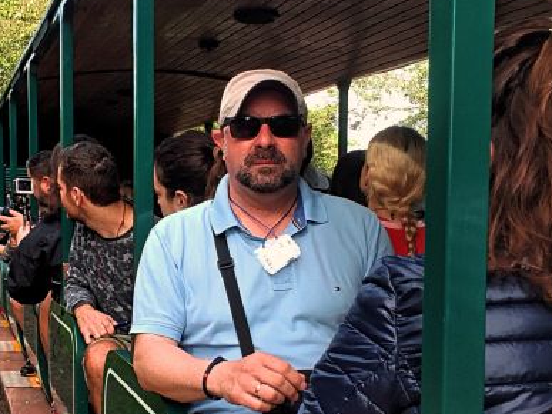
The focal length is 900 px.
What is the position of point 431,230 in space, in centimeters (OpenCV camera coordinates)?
(19, 3, 111)

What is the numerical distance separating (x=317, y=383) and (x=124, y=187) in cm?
314

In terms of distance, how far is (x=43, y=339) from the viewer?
490 cm

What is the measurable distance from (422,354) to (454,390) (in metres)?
0.07

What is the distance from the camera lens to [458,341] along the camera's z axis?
1.08m

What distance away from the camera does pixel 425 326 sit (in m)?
1.12

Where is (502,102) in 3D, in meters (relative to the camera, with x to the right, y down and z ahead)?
(0.31, -0.14, 1.29)

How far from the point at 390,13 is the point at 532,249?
327cm

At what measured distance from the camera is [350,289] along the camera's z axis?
221 cm

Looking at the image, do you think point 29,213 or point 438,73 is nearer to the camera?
point 438,73

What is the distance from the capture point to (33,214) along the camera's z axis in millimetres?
6045

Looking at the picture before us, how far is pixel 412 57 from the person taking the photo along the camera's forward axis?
513 cm

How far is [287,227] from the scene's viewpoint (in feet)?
7.45

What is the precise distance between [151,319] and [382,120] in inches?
51.5

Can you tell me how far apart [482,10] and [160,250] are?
4.23 ft

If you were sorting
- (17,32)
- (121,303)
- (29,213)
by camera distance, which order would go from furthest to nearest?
(17,32) > (29,213) > (121,303)

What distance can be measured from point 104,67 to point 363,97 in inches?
67.3

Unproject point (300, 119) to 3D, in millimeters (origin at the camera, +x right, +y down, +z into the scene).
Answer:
(58, -218, 2303)

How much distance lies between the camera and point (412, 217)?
2732 millimetres

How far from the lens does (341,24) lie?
461 centimetres

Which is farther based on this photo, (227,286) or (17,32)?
(17,32)

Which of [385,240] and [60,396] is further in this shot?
[60,396]

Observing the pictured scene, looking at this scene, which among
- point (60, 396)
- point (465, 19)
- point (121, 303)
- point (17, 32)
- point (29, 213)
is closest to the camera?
point (465, 19)
